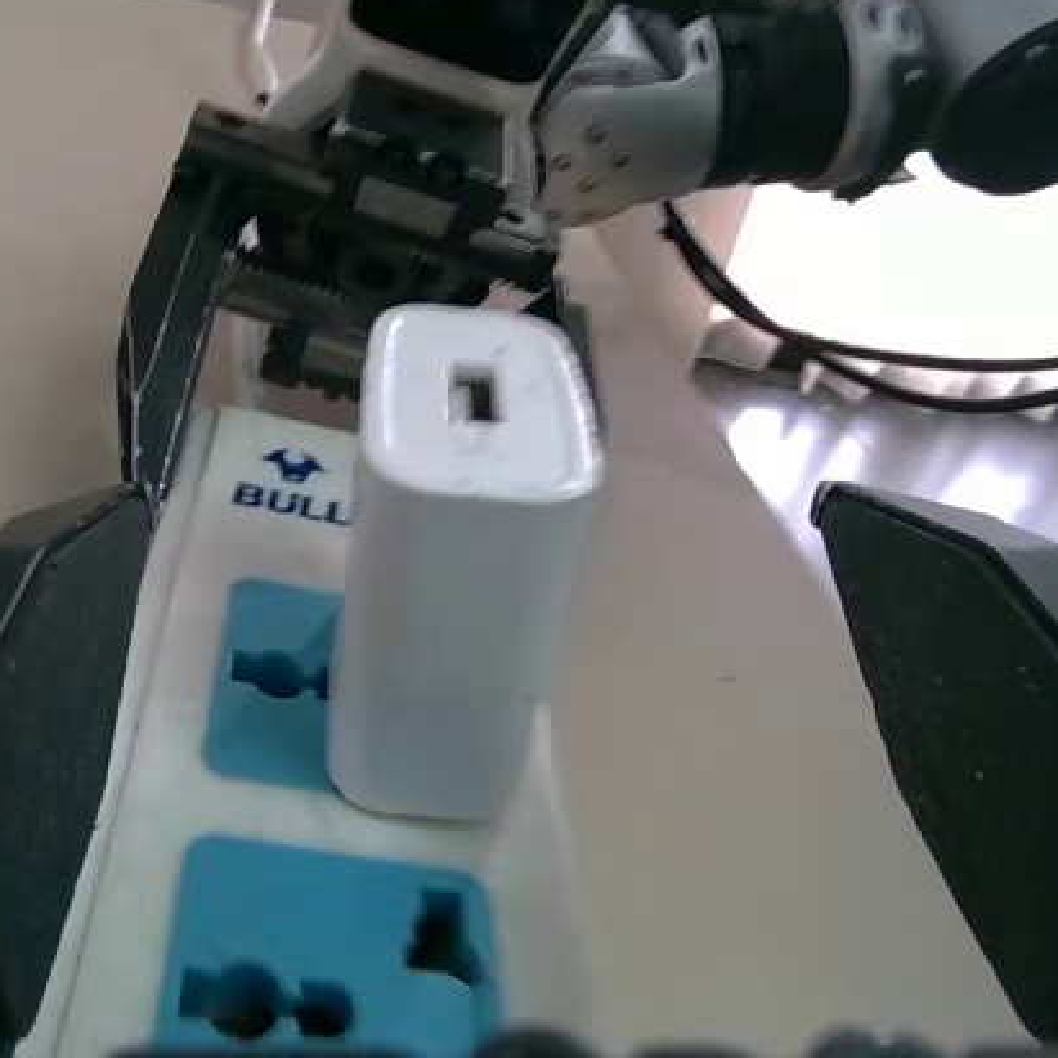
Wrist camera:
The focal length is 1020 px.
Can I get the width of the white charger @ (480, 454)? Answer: about 0.024 meters
